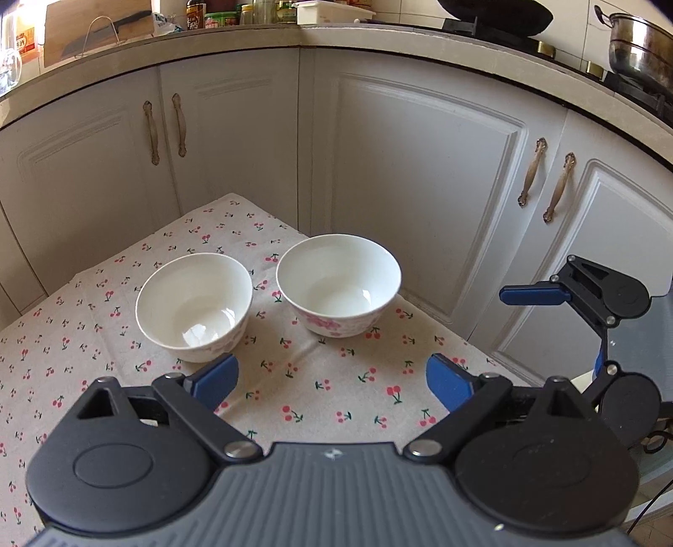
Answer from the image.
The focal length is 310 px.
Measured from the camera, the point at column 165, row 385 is 91 mm away.
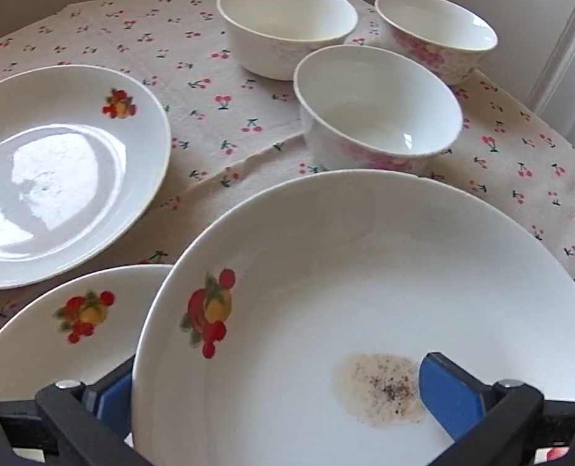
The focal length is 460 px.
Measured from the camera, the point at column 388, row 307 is 168 mm away.
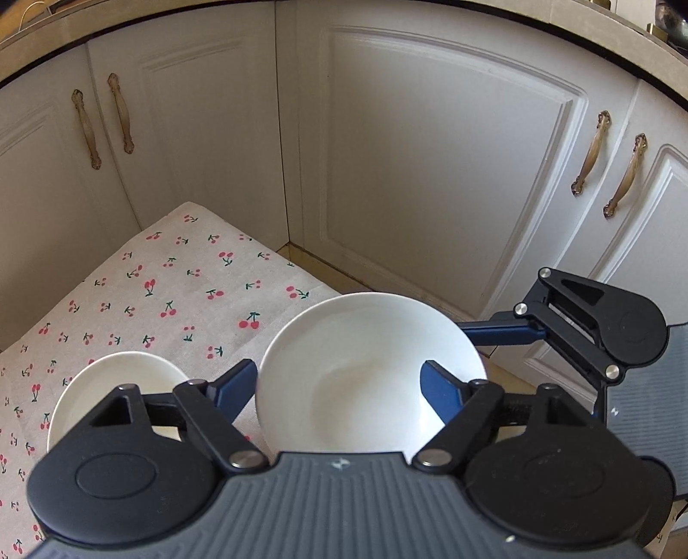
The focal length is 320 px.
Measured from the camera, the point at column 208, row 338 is 216 mm away.
